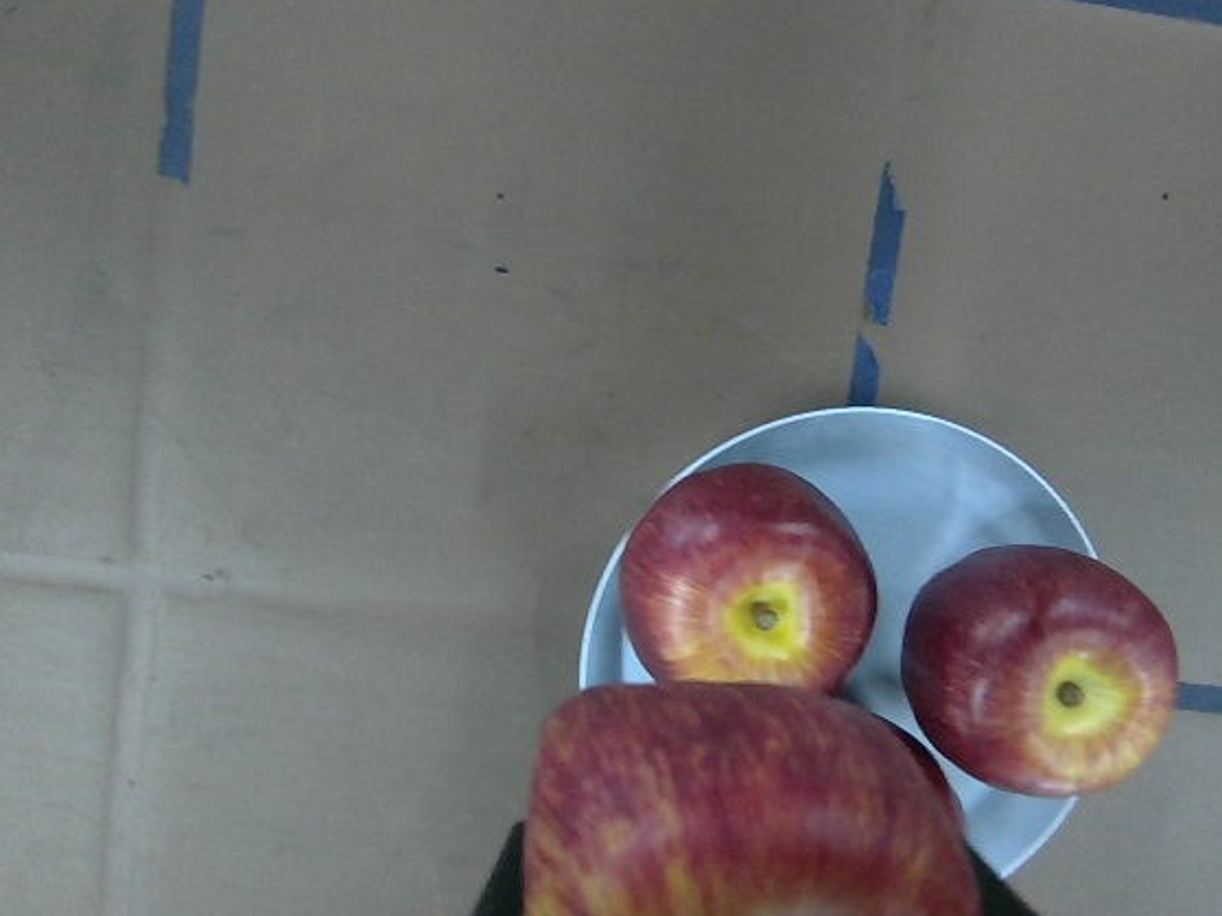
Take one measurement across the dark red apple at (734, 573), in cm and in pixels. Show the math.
Physical span ≈ 7.3 cm
Edges: (619, 566), (874, 583)
Span in pixels = √((874 - 619)² + (583 - 566)²) = 256 px
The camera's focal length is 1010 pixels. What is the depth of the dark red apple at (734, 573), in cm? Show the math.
Depth = focal length · physical span / span in pixels = 1010 · 7.3 / 256 = 28.8 cm
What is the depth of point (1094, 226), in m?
0.343
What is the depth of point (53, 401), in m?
0.331
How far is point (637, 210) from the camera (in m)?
0.334
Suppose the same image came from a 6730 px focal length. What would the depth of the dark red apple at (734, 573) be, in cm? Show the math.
Depth = focal length · physical span / span in pixels = 6730 · 7.3 / 256 = 191.9 cm
